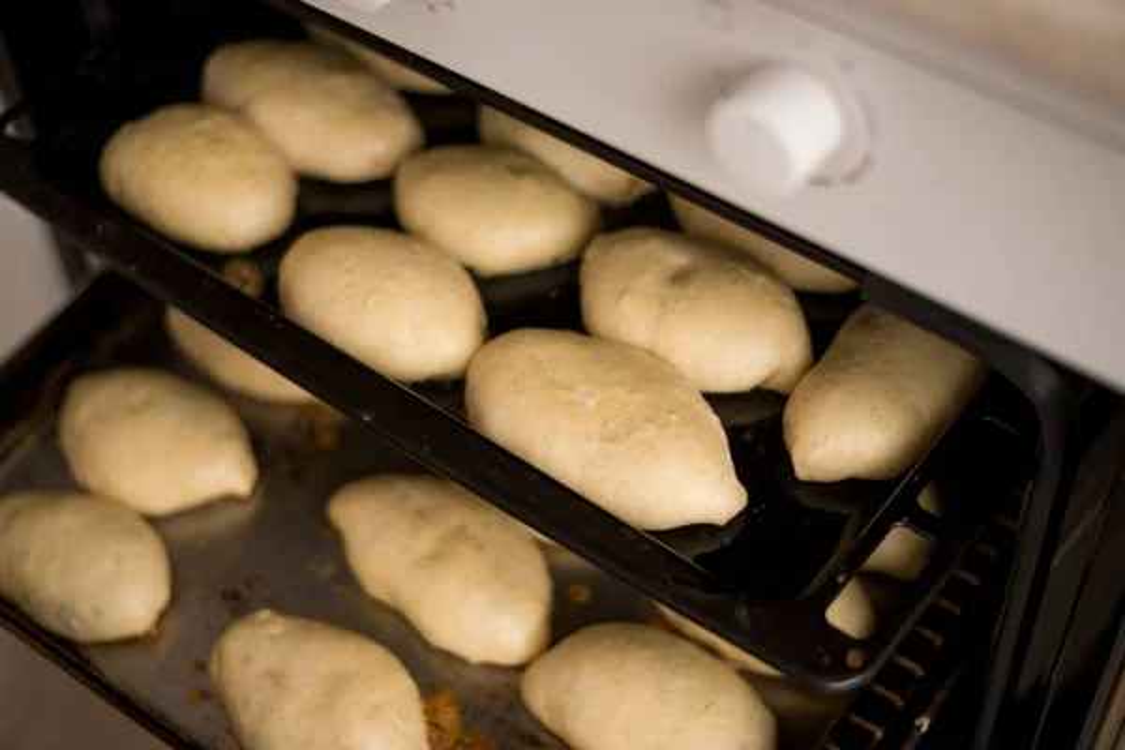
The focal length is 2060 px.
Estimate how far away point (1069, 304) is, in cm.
61.5
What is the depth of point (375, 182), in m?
0.95
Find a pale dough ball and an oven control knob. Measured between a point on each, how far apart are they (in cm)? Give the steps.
Pale dough ball: pixel (608, 426), depth: about 82.7 cm
Oven control knob: pixel (775, 128), depth: about 61.2 cm
Offset across the image: about 10.4 cm
Depth offset = 82.7 - 61.2 = 21.5 cm
Straight-line distance = sqrt(offset across the image^2 + depth offset^2) = sqrt(10.4^2 + 21.5^2) = 23.9 cm
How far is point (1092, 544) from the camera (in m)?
0.74
